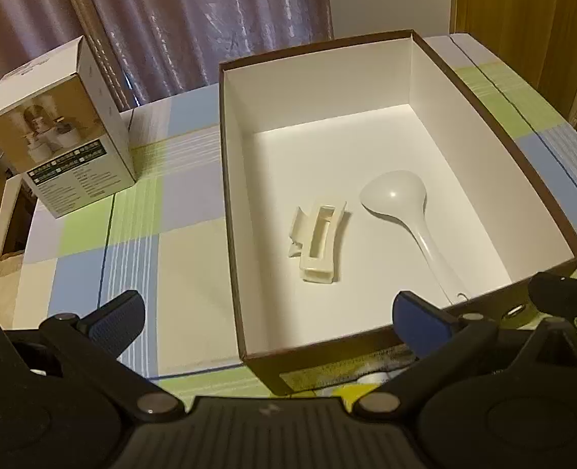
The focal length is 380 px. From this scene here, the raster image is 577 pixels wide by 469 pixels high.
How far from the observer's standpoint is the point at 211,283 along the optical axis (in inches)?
15.20

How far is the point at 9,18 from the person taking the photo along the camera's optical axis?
3.005 ft

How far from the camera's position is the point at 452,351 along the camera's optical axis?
7.8cm

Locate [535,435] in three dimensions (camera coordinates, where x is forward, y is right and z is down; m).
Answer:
(0.048, 0.042, 0.035)

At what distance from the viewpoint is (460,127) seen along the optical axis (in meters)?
0.370

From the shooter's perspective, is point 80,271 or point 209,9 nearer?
point 80,271

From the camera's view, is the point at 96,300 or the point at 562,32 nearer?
the point at 96,300

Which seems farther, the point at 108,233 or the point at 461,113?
the point at 108,233

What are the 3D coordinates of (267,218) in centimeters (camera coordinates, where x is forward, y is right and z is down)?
(42.3, -2.3, -1.8)

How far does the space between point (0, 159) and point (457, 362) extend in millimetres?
1576

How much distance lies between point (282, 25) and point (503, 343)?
5.027 feet

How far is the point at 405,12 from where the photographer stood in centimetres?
77.2

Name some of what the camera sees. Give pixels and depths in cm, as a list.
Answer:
- large open box [231,234]: 27.0 cm
- smaller printed carton [72,142]: 39.5 cm

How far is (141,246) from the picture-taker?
16.68 inches

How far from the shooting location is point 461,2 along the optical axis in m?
0.566

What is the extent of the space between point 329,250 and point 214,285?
0.122m

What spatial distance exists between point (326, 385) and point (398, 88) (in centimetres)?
38.9

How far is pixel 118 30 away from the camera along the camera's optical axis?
1172 millimetres
